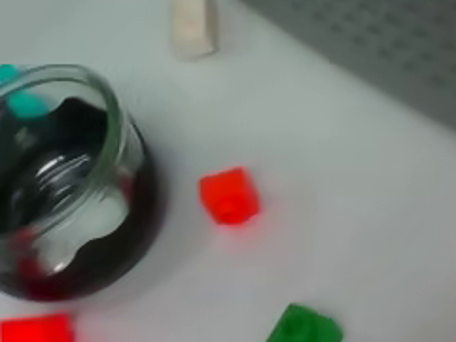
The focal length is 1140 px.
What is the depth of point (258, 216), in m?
0.39
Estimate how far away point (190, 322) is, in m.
0.37
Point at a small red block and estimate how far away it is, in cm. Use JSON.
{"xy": [228, 193], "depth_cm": 37.9}
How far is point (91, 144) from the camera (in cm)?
41.6
